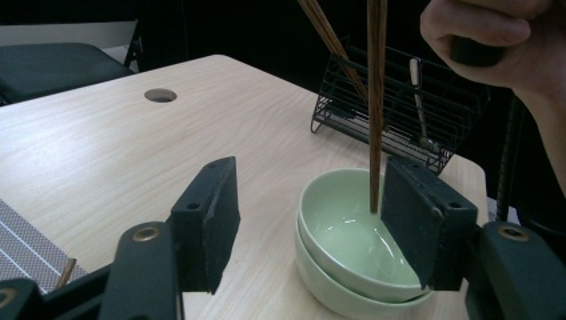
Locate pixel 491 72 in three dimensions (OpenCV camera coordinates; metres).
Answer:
(0.111, -0.046, 0.153)

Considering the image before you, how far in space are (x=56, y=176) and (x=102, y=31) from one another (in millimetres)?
1520

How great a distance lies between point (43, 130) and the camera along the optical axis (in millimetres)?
347

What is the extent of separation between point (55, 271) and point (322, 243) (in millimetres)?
219

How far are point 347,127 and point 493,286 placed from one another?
1.425 ft

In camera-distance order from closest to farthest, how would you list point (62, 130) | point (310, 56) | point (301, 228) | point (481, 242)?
point (481, 242), point (301, 228), point (62, 130), point (310, 56)

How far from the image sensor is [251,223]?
0.996ft

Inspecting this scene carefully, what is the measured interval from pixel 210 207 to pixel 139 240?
18 mm

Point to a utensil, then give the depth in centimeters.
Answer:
(418,100), 37.3 centimeters

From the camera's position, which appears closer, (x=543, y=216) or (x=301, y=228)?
(x=301, y=228)

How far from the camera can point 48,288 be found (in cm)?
21.3

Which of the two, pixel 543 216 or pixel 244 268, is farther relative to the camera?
pixel 543 216

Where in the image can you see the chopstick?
[377,100]

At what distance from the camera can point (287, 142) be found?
44.2 cm

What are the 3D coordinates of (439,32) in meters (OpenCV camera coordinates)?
(0.079, -0.065, 0.146)

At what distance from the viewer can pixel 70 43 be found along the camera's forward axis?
1.07 m

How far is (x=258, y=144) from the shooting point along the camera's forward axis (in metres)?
0.42

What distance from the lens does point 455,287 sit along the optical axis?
74 millimetres

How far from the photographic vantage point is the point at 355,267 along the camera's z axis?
265mm

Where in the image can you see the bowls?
[354, 260]
